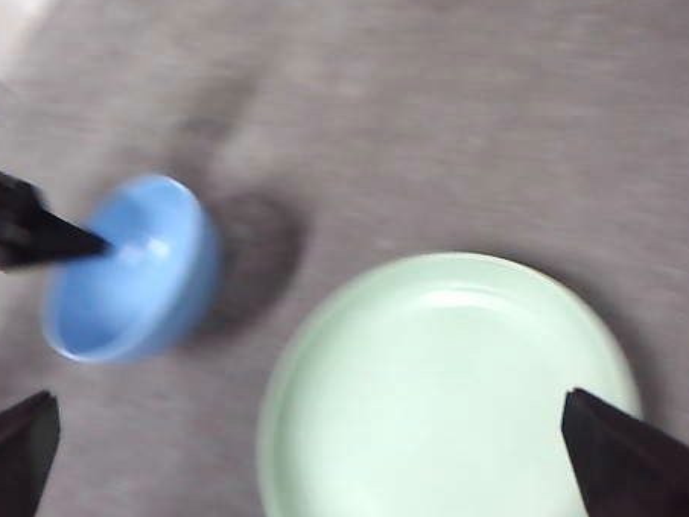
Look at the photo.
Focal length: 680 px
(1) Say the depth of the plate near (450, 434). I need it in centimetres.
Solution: 37.6 cm.
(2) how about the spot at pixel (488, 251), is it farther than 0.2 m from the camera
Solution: Yes.
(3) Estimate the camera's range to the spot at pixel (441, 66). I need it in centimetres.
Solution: 49.4 cm.
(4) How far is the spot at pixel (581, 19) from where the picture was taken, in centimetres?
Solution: 45.7 cm.
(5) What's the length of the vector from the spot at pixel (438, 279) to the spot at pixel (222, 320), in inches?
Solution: 6.5 in.
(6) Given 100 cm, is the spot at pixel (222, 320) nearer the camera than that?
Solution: Yes.
